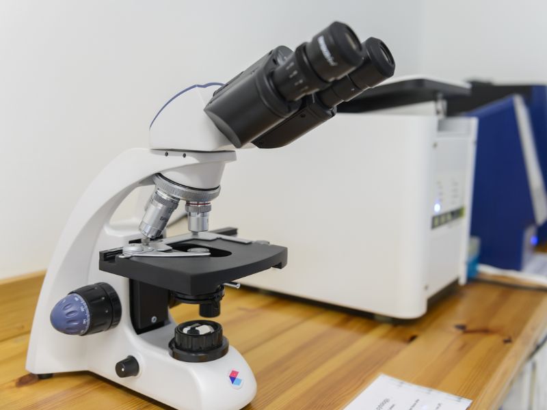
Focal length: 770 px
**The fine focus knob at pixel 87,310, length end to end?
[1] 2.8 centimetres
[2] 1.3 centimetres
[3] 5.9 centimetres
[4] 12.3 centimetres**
3

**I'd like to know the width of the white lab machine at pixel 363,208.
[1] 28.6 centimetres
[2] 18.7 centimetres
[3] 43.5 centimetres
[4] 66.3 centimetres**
1

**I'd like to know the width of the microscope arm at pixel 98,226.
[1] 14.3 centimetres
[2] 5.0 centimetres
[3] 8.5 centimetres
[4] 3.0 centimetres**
3

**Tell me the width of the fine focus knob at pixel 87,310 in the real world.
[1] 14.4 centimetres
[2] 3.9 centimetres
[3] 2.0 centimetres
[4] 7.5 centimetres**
2

